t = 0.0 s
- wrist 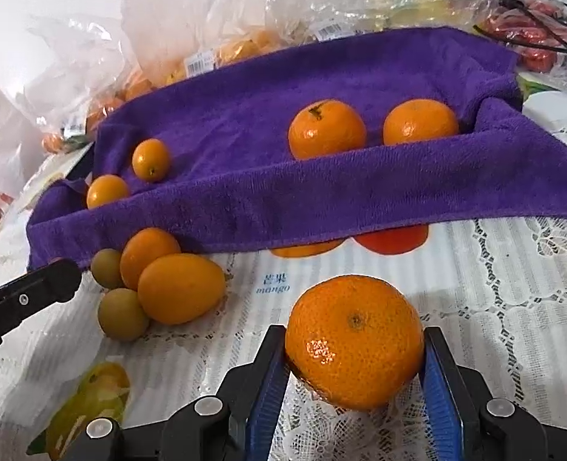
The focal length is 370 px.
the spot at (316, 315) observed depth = 10.5cm.
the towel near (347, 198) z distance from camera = 16.9cm.
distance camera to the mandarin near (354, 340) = 9.8cm.
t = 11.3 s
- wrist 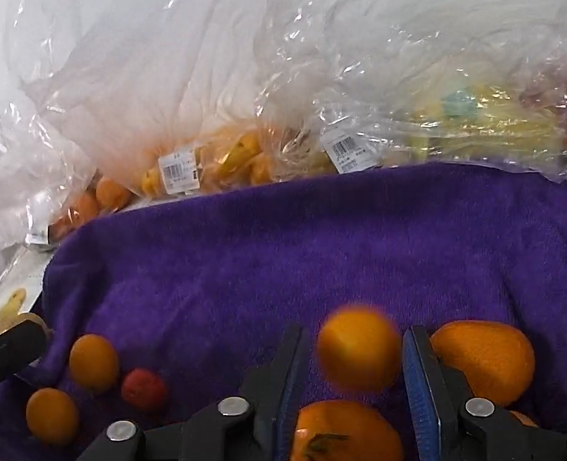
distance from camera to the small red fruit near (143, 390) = 16.1cm.
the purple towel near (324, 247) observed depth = 22.6cm.
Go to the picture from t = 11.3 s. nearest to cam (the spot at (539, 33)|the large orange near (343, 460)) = The large orange near (343, 460).
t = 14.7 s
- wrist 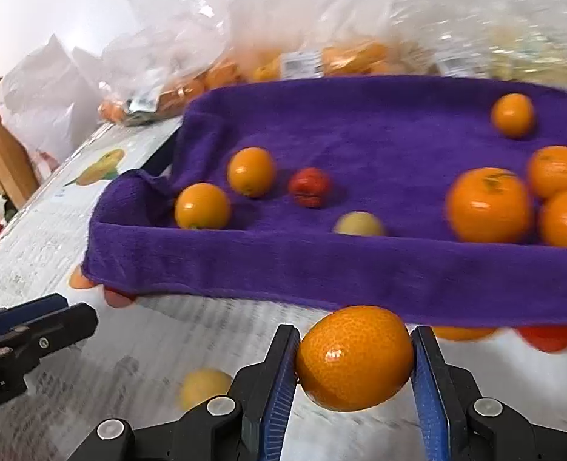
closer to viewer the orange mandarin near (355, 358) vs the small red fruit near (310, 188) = The orange mandarin.
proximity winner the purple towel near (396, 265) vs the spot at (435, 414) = The spot at (435, 414).
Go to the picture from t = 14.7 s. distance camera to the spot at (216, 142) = 30.7cm.
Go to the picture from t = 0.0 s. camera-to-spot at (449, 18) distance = 25.9cm.
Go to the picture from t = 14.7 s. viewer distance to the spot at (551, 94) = 23.4cm.
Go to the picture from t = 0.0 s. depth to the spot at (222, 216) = 18.9cm.
